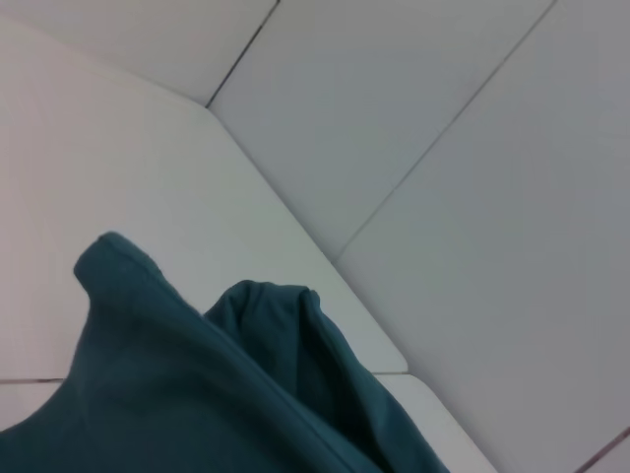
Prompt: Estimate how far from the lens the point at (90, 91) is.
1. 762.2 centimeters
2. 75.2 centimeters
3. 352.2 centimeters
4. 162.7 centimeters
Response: 2.

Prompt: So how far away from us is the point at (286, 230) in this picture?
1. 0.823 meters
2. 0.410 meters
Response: 1.

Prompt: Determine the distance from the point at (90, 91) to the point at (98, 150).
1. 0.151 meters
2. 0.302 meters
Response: 1.

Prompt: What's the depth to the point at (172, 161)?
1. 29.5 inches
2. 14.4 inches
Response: 1.

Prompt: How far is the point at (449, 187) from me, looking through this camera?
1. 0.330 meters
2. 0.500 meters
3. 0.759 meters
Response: 3.

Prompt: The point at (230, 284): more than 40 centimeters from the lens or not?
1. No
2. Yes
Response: 2.

